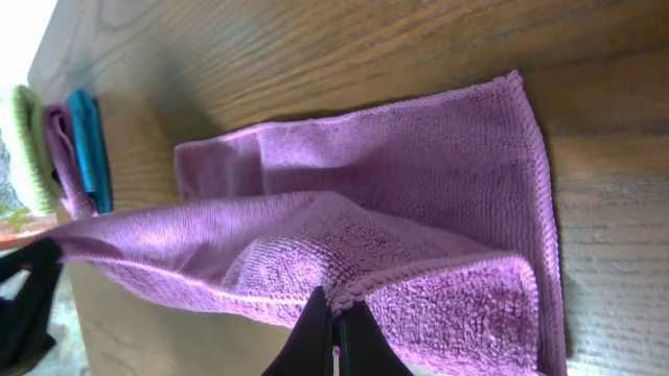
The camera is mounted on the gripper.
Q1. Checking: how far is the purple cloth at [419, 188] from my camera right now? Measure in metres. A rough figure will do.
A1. 0.16

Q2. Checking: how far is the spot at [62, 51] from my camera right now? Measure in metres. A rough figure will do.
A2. 0.52

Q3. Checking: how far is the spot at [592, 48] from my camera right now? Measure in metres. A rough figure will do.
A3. 0.11

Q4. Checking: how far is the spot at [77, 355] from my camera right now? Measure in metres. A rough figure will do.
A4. 0.94

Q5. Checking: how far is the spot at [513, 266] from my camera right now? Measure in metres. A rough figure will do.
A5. 0.13

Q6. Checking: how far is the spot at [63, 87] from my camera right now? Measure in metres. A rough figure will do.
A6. 0.55

